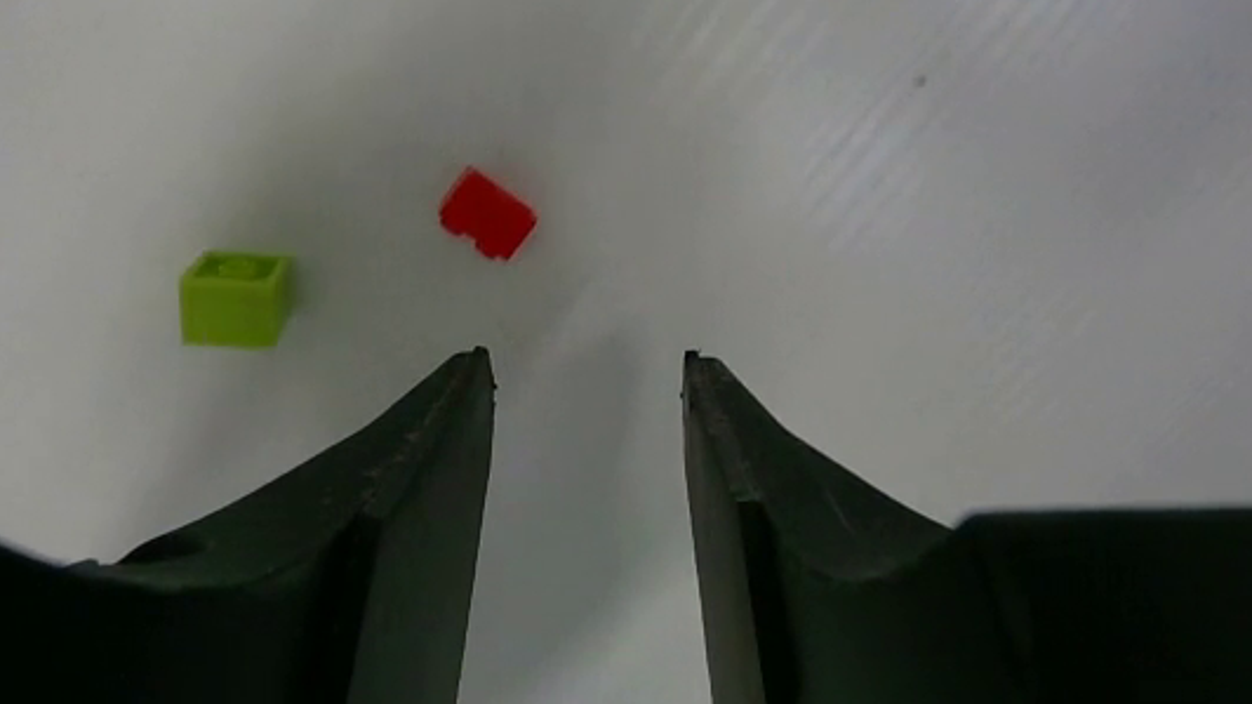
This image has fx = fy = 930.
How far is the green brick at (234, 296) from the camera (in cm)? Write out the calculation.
Real span: about 1.7 cm
Endpoints: (231, 344), (238, 252)
Span in pixels = sqrt((238 - 231)^2 + (344 - 252)^2) = 92 px
Depth = focal length * real span / span in pixels = 930 * 1.7 / 92 = 17.2 cm
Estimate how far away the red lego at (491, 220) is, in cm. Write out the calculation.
Real span: about 1.6 cm
Endpoints: (451, 192), (522, 242)
Span in pixels = sqrt((522 - 451)^2 + (242 - 192)^2) = 87 px
Depth = focal length * real span / span in pixels = 930 * 1.6 / 87 = 17.1 cm
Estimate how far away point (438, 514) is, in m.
0.107
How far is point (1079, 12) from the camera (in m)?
0.179
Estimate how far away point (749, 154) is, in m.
0.180
